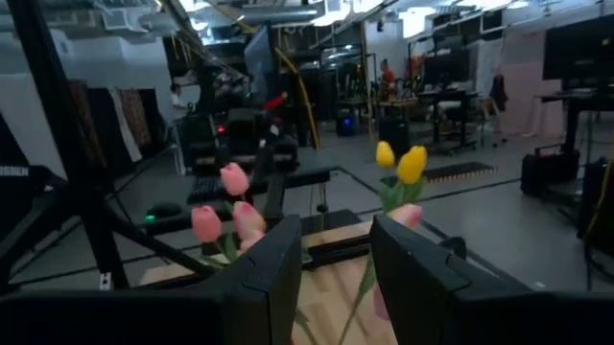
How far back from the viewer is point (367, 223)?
0.969 m

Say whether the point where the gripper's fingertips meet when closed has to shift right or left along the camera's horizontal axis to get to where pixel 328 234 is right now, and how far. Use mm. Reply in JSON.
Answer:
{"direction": "right", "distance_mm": 44}

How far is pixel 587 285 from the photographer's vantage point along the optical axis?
1748 millimetres

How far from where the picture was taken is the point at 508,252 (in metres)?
2.125

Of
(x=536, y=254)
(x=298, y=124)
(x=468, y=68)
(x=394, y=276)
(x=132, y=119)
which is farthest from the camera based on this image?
(x=132, y=119)

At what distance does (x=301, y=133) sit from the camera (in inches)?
59.58

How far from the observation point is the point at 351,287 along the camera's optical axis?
690mm

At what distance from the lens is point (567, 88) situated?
2.661m

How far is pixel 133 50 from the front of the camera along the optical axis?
499.3 centimetres

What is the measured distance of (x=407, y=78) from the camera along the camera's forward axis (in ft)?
17.854

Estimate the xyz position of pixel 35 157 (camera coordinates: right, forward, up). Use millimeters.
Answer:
(-2819, 3158, 165)

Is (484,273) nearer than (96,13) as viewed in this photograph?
Yes

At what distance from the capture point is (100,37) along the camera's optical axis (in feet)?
15.510

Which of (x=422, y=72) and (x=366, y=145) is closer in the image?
(x=422, y=72)

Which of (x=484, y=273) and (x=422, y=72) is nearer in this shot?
(x=484, y=273)

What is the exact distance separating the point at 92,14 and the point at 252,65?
4.697 metres

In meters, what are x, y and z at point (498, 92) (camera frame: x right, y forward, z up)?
(2.807, 4.598, 1.212)

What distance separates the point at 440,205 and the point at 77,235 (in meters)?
3.754

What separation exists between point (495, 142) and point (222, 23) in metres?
4.778

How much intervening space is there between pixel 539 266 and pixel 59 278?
11.549 ft

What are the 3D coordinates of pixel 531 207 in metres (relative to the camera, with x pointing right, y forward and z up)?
(1.950, 2.719, -0.299)

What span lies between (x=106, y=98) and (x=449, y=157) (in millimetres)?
5016

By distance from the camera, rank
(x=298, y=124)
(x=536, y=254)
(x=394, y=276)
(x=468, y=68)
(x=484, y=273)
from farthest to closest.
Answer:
(x=468, y=68) > (x=536, y=254) > (x=298, y=124) > (x=394, y=276) > (x=484, y=273)

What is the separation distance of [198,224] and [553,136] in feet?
18.142

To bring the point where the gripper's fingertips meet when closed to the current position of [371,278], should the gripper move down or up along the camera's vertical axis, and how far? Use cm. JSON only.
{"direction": "down", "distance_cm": 10.8}

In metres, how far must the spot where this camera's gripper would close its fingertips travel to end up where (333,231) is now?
0.848

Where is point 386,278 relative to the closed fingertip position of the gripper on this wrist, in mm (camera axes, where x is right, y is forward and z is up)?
(12, -17, -13)
